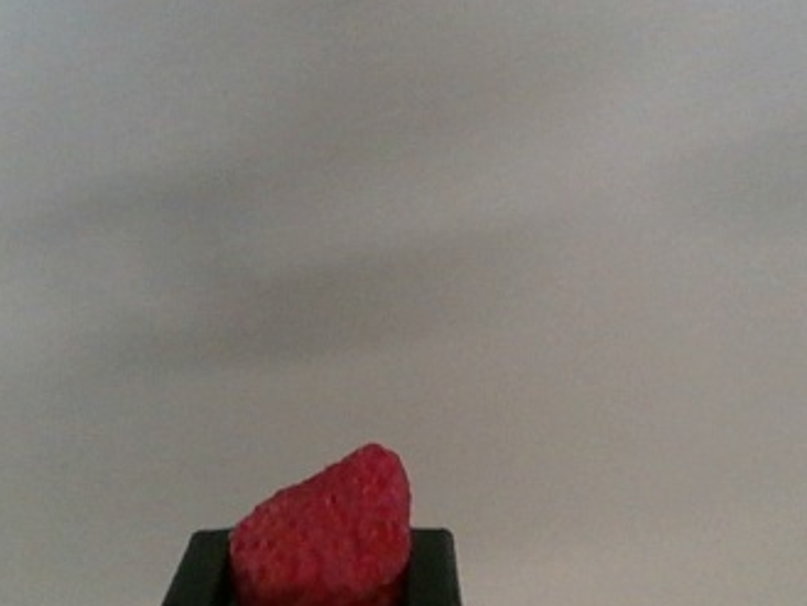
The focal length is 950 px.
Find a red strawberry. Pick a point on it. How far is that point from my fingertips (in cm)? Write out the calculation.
Where the fingertips would meet: pixel (321, 577), depth ≈ 16.4 cm
Red strawberry: pixel (320, 558), depth ≈ 14.0 cm
Forward = object depth − fingertip depth = 14.0 − 16.4 = -2.4 cm
Right of the fingertips ≈ 0.1 cm
Down from the fingertips ≈ -1.2 cm
Straight-line distance = √(forward² + right² + down²) = √((-2.4)² + 0.1² + (-1.2)²) = 2.7 cm
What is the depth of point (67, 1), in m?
0.260
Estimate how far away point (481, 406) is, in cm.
30.5
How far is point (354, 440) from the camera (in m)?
0.317
